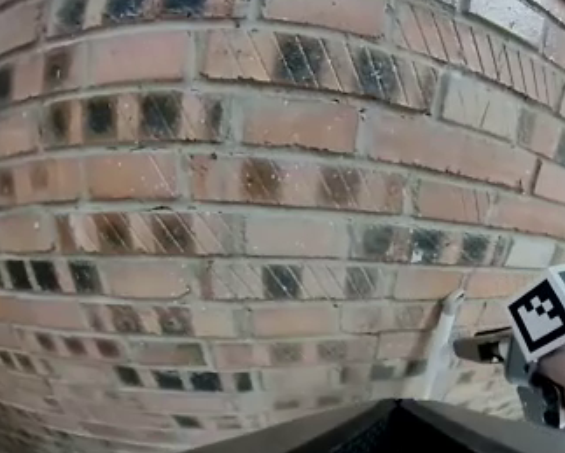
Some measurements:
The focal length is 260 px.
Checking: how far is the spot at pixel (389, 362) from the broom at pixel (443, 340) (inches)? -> Approx. 4.1in.
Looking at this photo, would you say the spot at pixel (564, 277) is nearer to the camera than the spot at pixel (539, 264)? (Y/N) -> Y.
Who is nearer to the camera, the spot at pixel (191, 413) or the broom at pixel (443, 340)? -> The broom at pixel (443, 340).
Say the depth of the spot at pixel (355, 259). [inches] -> Approx. 12.5in.
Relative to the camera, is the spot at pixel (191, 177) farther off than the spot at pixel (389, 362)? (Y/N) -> N.
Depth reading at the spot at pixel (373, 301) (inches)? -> Approx. 13.2in.
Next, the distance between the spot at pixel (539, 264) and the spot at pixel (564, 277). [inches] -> Approx. 10.1in.
